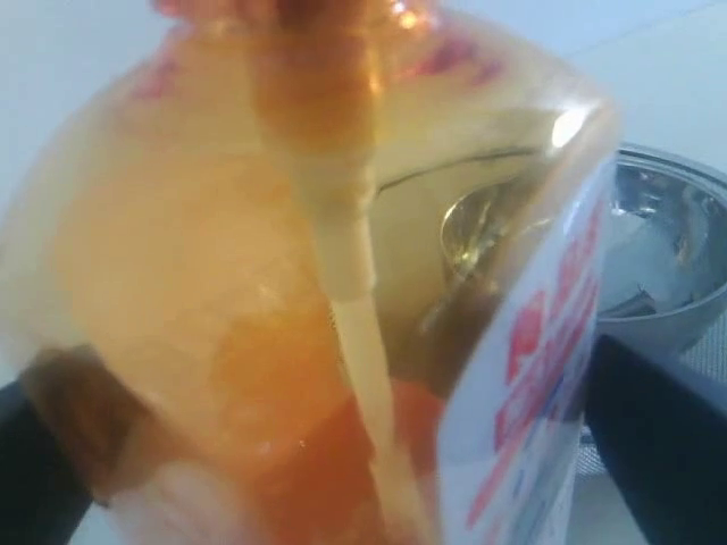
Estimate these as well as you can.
**Question:** The spot at (709,201) is how far from the camera?
**Answer:** Estimated at 26.6 cm.

**Question:** From the camera, how far is the spot at (702,207)?
**Answer:** I'd say 26.7 cm.

**Question:** What's the z-distance of the spot at (668,267) from the camera?
**Answer:** Approximately 26.5 cm.

**Question:** I'd like the distance from the camera to the spot at (68,453).
**Answer:** 9.9 cm.

**Question:** Tell me how much more distant the spot at (712,301) is than the spot at (592,379).
**Answer:** Looks like 11.2 cm.

